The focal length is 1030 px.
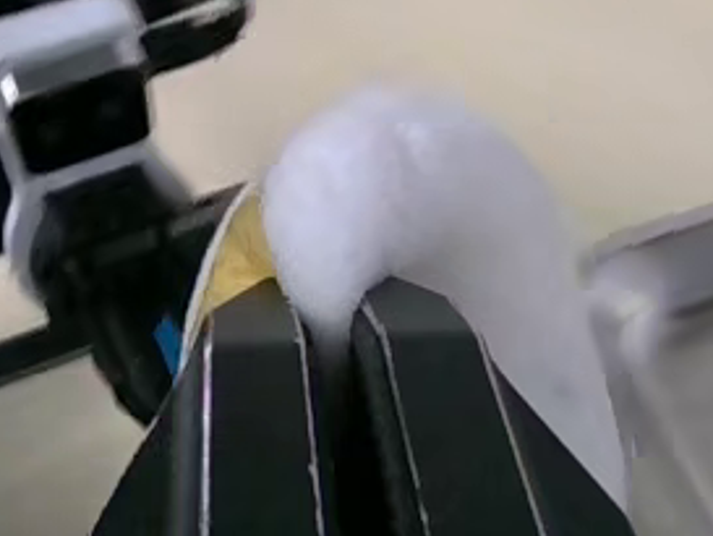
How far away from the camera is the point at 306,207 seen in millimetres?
90

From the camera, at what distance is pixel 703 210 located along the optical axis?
0.346 meters

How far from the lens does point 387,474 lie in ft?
0.223

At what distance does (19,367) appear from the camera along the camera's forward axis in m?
0.307

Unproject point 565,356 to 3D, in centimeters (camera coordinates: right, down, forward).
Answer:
(2.4, 1.0, 12.5)

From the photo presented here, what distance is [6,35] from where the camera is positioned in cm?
27.7

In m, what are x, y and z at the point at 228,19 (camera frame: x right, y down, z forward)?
(-0.039, -0.075, 0.304)

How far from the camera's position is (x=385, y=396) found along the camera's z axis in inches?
2.87

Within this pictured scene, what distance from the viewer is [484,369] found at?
0.246ft

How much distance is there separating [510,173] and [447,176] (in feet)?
0.053

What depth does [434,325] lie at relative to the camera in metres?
0.080

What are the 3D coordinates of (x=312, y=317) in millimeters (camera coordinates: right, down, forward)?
(-4, 4, 83)

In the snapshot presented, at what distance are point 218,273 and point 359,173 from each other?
0.022 meters

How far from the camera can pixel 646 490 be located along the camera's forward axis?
11.46 inches
